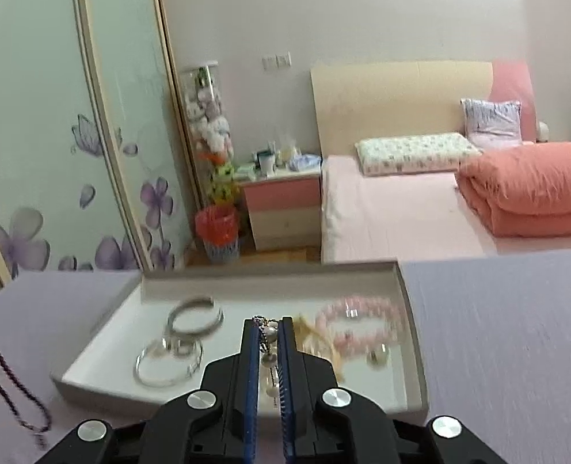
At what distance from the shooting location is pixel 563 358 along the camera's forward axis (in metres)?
0.237

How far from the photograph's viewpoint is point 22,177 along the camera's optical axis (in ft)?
3.196

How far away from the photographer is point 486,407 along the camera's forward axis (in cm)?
22.2

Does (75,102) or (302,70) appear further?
(302,70)

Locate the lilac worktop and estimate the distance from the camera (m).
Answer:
(557, 385), 0.215 m

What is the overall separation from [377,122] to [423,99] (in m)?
0.336

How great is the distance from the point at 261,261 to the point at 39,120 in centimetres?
142.5

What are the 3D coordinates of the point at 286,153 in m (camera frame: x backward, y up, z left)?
(-2.154, 0.479, -0.007)

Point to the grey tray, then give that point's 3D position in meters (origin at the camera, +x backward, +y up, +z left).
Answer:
(409,335), at (-0.293, -0.091, -0.111)

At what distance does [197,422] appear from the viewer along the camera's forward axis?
6.7 cm

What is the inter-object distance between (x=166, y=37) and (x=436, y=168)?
1.859 m

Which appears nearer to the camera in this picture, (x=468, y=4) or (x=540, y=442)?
(x=540, y=442)

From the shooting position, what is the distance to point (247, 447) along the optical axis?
2.52 inches

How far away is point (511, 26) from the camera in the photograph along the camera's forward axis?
1.733 meters

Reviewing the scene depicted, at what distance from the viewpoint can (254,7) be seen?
1.934 m

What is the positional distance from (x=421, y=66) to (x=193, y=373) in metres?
2.181

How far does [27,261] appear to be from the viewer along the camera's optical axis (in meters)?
0.973

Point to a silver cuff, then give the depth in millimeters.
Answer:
(195,319), 389 millimeters

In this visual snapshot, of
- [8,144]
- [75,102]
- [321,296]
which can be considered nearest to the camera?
[321,296]

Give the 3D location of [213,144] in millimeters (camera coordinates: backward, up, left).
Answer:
(-2108, 536, 435)
